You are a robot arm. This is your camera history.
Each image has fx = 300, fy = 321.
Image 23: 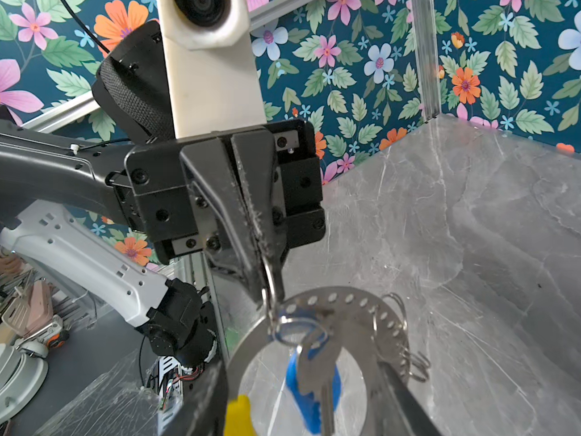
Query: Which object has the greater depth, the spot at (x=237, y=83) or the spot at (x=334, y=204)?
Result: The spot at (x=334, y=204) is the more distant one.
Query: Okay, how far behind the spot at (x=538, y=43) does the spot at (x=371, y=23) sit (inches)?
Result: By about 6.9 in.
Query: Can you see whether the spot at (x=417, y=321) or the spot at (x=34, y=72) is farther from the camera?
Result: The spot at (x=34, y=72) is further.
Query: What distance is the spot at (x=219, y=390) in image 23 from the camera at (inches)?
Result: About 3.4 in.
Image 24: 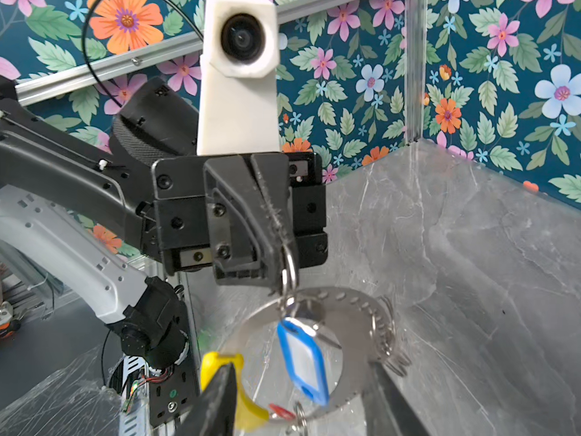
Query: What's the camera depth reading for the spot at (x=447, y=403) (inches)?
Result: Its depth is about 15.1 in.
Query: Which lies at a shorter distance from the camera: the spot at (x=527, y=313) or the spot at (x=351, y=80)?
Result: The spot at (x=527, y=313), by the look of it.
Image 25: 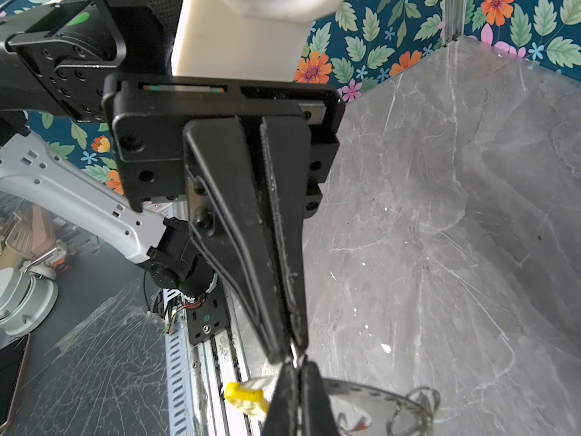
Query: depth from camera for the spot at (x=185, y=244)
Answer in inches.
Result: About 18.6 in from the camera.
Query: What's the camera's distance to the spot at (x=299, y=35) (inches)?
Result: That's 4.4 in.
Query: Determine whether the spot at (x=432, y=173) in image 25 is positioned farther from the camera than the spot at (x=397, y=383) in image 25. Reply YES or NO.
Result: YES.
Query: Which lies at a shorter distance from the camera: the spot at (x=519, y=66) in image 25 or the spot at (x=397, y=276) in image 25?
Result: The nearer one is the spot at (x=397, y=276) in image 25.
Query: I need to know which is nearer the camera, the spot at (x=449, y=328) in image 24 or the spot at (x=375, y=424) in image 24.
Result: The spot at (x=375, y=424) in image 24 sits closer.
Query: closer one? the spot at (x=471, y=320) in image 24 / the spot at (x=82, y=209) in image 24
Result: the spot at (x=82, y=209) in image 24
